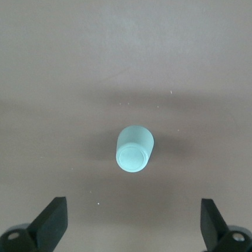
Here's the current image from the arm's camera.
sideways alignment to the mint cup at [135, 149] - 1.4 centimeters left
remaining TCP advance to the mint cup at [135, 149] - 23.0 centimeters
